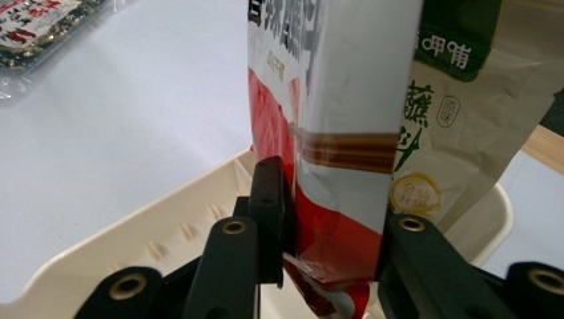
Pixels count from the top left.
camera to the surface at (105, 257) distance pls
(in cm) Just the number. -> 18.5
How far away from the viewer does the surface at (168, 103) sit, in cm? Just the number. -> 31.6
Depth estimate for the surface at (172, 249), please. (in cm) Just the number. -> 21.4
